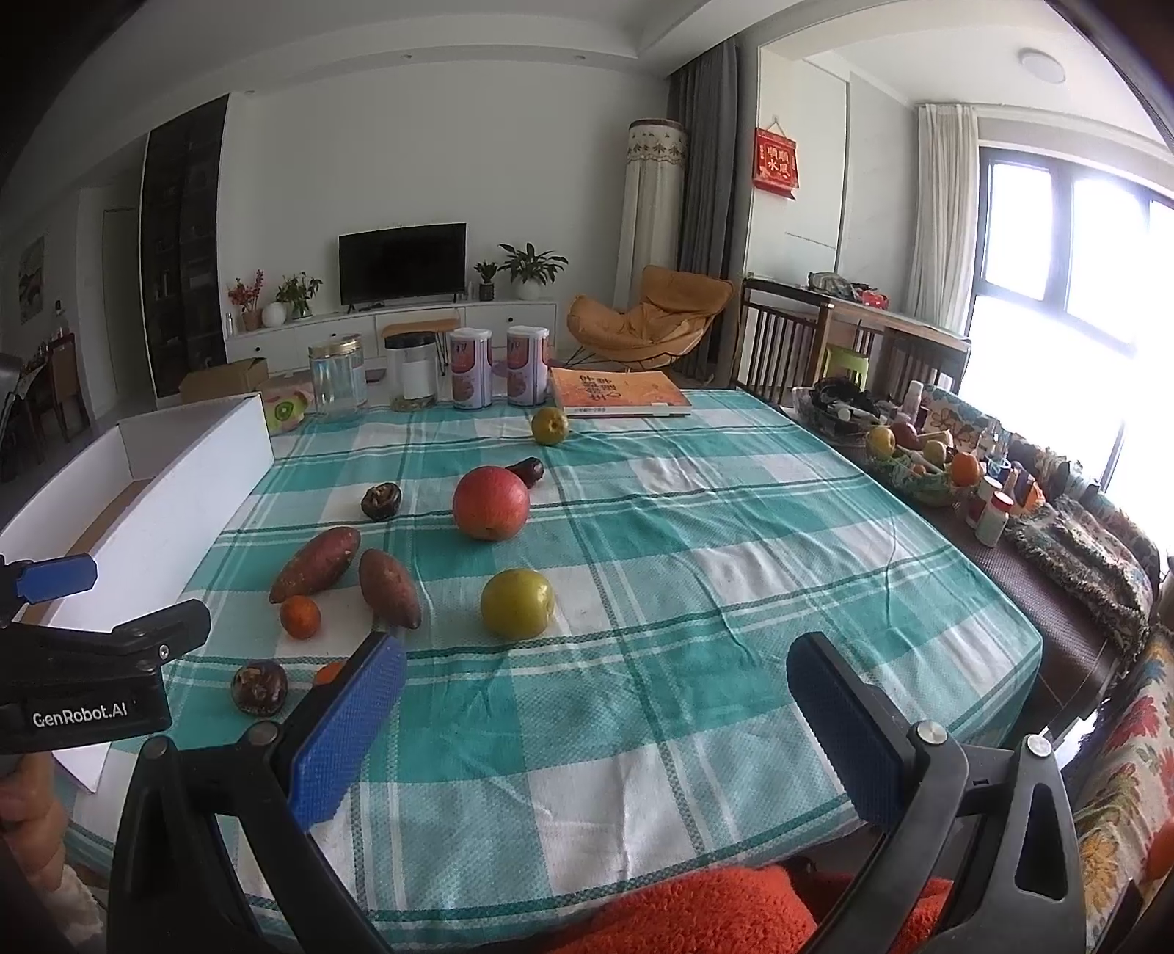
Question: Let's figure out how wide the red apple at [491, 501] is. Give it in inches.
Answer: I'd put it at 2.6 in.

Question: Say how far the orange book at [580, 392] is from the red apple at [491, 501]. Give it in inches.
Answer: Best guess: 14.4 in.

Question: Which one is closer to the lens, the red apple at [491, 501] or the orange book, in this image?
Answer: The nearer one is the red apple.

